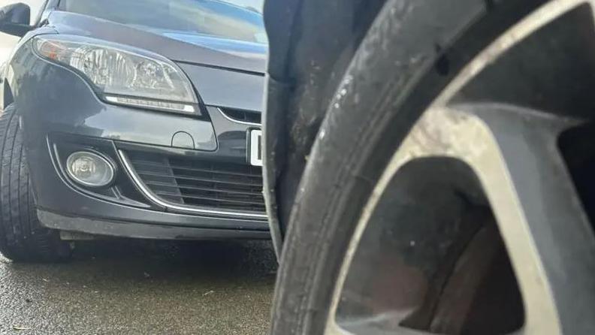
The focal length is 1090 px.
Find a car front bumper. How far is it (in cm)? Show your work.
Location: (115, 140)
Edge pixels: (16, 106), (266, 223)
Size in pixels = sqrt((266 - 16)^2 + (223 - 106)^2) = 276 px
Physical size: about 83.1 cm
Depth = focal length * physical size / size in pixels = 1090 * 83.1 / 276 = 328.2 cm
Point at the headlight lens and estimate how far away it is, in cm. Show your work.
Location: (122, 74)
Edge pixels: (34, 41), (196, 101)
Size in pixels = sqrt((196 - 34)^2 + (101 - 41)^2) = 173 px
Physical size: about 52.4 cm
Depth = focal length * physical size / size in pixels = 1090 * 52.4 / 173 = 330.2 cm
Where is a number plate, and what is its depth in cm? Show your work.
Location: (255, 148)
Edge pixels: (255, 130), (255, 165)
Size in pixels = 165 - 130 = 35 px
Physical size: about 10.8 cm
Depth = focal length * physical size / size in pixels = 1090 * 10.8 / 35 = 336.3 cm
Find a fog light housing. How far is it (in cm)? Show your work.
Location: (89, 169)
Edge pixels: (66, 161), (113, 177)
Size in pixels = sqrt((113 - 66)^2 + (177 - 161)^2) = 50 px
Physical size: about 14.8 cm
Depth = focal length * physical size / size in pixels = 1090 * 14.8 / 50 = 322.6 cm
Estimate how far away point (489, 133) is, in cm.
186.2
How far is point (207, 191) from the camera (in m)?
3.338
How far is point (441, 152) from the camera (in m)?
1.907
